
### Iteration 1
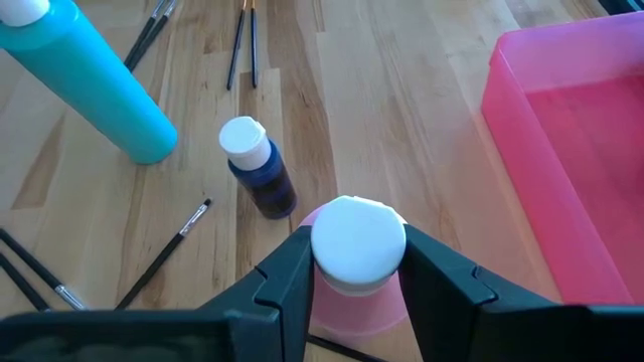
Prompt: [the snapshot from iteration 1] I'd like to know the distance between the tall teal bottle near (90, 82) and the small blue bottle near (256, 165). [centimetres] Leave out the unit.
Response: 13.6

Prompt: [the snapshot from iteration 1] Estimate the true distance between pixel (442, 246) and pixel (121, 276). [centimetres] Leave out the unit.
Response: 27.0


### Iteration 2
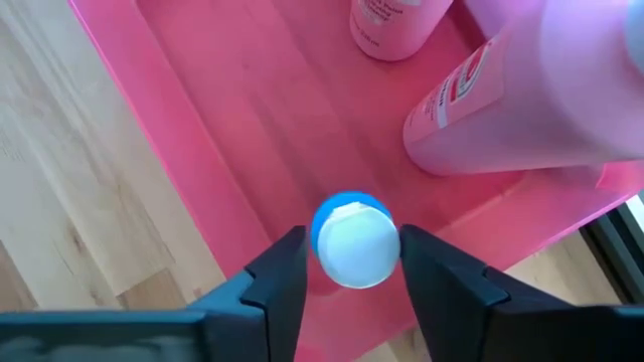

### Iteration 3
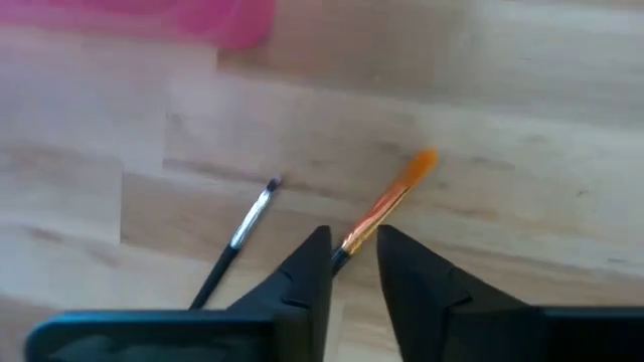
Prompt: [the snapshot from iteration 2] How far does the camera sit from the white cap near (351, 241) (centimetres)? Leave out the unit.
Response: 10.3

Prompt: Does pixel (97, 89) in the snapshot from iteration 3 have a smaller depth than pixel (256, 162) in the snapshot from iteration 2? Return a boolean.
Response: True


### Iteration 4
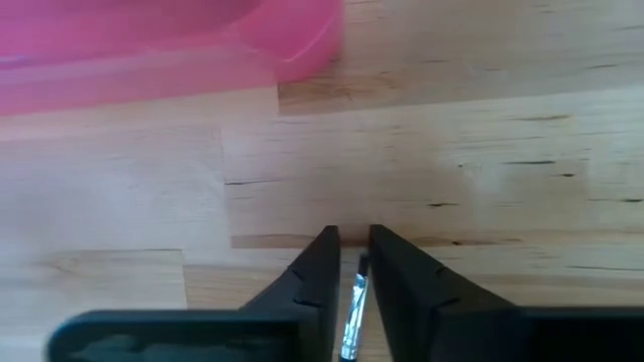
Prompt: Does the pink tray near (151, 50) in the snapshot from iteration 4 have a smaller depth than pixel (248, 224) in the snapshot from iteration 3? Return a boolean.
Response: True

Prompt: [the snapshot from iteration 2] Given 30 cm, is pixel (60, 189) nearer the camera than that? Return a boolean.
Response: True

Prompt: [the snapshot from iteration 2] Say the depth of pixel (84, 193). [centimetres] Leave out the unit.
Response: 20.3

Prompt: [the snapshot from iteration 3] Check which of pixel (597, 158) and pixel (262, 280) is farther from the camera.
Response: pixel (262, 280)

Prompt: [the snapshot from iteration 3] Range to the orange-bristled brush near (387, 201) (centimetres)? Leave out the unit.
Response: 14.3

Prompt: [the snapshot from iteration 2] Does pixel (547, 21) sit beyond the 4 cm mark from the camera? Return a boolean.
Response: True

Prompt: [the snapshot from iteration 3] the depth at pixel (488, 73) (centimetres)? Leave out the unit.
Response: 13.1

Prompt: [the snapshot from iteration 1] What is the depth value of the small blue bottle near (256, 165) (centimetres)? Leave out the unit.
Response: 20.2

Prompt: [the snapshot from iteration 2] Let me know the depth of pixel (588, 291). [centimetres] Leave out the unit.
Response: 20.5

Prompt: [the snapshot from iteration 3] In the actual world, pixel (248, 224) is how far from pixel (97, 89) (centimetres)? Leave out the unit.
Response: 9.8

